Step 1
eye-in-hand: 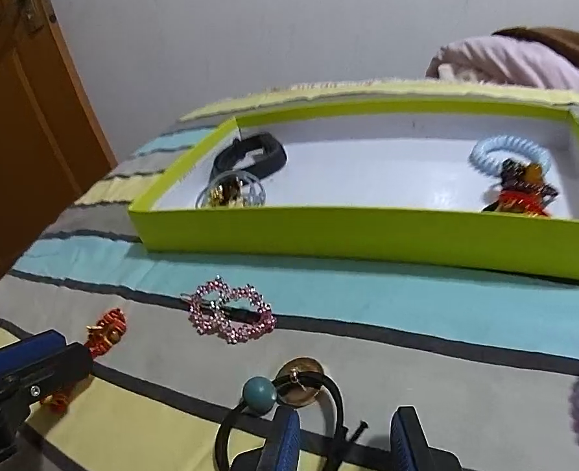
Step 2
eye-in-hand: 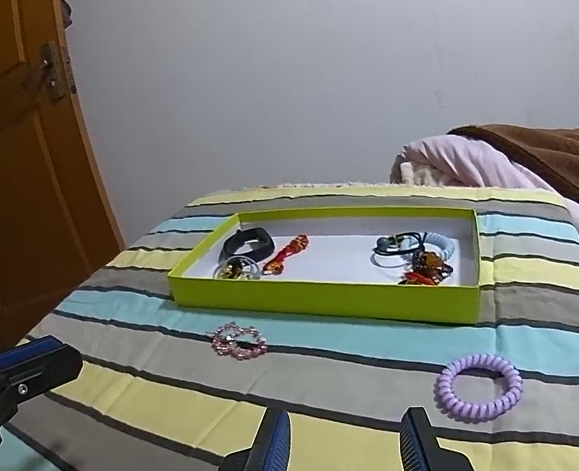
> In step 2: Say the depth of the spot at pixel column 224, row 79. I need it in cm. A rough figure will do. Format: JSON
{"value_cm": 134}
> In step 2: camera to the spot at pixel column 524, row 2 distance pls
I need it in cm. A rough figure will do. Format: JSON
{"value_cm": 126}
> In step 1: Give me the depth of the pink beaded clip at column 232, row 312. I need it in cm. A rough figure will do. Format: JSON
{"value_cm": 18}
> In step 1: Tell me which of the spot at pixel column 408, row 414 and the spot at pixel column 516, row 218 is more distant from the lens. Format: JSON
{"value": "spot at pixel column 516, row 218"}
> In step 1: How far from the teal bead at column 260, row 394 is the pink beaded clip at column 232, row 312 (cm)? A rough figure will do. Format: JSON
{"value_cm": 5}
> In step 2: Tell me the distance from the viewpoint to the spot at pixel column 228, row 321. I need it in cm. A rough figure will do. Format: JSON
{"value_cm": 34}
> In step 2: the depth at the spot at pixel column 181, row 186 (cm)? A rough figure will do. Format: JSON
{"value_cm": 148}
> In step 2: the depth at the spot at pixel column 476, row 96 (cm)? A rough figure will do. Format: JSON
{"value_cm": 143}
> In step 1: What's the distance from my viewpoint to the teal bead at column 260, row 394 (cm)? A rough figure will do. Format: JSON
{"value_cm": 14}
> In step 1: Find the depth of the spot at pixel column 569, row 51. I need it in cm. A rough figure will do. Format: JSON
{"value_cm": 47}
